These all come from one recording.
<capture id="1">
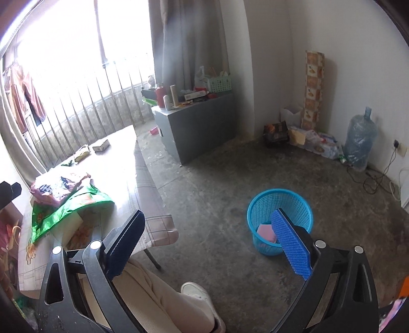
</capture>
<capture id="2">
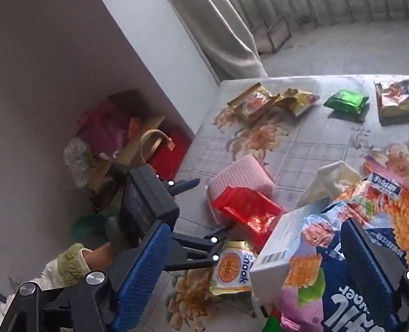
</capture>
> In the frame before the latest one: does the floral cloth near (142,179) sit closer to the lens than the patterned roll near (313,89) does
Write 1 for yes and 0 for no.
1
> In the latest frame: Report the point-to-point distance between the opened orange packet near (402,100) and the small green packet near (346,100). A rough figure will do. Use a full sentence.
The distance from the opened orange packet near (402,100) to the small green packet near (346,100) is 11 centimeters.
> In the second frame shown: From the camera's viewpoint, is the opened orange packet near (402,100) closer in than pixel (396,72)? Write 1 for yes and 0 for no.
1
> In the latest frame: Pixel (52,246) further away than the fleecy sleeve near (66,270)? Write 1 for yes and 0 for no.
1
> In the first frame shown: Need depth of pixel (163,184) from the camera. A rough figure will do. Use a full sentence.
The distance from the camera to pixel (163,184) is 103 centimeters.
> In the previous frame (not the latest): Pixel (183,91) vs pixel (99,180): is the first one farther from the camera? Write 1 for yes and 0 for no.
1
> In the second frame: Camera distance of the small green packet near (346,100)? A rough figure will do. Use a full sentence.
Measured from the camera, the small green packet near (346,100) is 42 centimeters away.
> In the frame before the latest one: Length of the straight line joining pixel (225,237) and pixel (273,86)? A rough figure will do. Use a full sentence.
The 3D distance between pixel (225,237) and pixel (273,86) comes to 122 centimeters.
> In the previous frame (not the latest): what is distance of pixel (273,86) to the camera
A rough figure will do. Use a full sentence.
The distance from the camera to pixel (273,86) is 114 centimeters.
